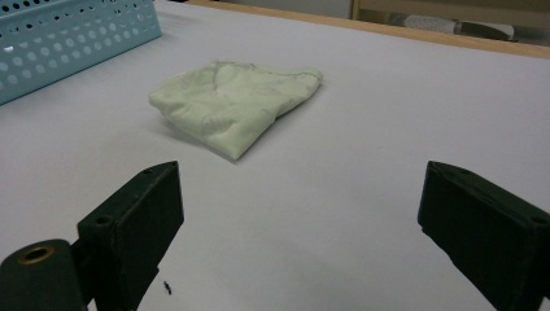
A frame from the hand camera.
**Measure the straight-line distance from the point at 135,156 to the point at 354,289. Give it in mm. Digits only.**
198

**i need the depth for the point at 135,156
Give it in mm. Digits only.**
240

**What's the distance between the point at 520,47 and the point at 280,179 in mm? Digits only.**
388

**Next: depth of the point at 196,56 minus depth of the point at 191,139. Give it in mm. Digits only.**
132

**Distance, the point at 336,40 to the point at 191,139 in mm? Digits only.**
250

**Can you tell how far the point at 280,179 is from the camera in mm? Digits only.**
207

